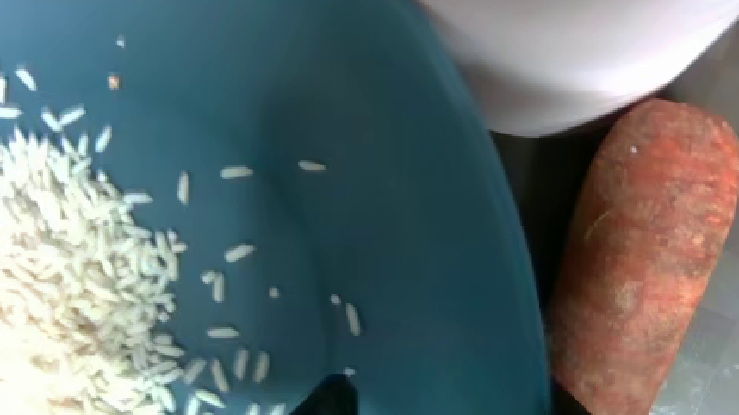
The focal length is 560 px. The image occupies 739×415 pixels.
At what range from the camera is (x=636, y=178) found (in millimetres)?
93

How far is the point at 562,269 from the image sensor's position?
0.103 m

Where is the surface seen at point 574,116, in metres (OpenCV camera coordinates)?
(0.040, -0.018, 0.105)

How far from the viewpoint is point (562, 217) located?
11.6cm

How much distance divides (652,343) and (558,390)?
0.89 inches

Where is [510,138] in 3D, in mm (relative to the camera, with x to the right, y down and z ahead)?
(31, -15, 118)

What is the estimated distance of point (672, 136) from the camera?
0.092m

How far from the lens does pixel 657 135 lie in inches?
3.67

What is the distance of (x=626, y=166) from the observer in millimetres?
95

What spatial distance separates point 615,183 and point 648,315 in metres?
0.024

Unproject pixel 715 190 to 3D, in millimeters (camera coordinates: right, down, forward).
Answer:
(59, -3, 89)

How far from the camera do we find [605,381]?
9.3 centimetres

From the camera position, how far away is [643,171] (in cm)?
9.2

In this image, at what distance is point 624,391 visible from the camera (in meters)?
0.093
